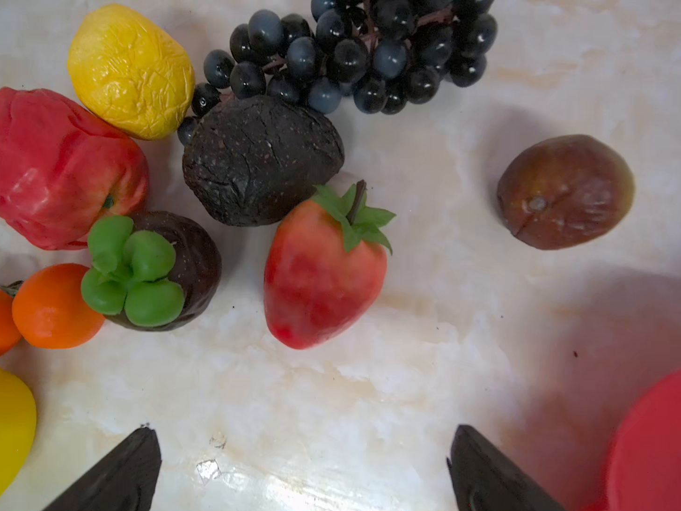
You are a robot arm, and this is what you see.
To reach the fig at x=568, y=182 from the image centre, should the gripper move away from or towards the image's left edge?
Away from.
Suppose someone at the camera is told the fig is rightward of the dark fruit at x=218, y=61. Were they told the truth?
Yes.
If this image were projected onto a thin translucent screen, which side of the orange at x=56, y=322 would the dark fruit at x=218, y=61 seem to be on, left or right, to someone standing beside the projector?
Right.
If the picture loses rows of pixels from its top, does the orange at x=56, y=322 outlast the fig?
Yes.
